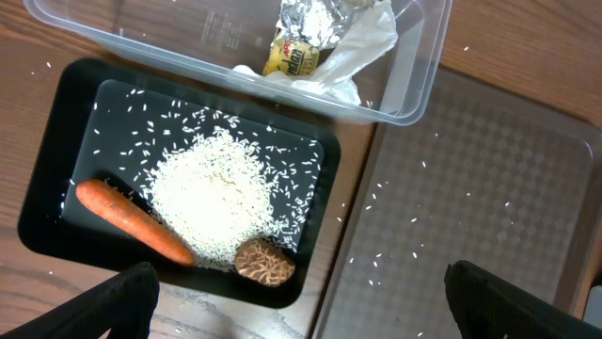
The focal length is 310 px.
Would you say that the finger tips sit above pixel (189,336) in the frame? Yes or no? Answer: Yes
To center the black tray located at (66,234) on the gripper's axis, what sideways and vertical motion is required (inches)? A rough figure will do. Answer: 10 to the left and 5 down
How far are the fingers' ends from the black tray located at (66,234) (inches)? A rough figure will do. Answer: 13
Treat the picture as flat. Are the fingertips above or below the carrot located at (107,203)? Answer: Below
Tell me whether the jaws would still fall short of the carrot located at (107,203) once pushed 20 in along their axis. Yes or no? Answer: No
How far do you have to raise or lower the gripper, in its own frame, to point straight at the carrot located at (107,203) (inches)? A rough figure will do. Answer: 4 down
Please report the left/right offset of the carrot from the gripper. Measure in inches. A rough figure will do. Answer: 8 to the left
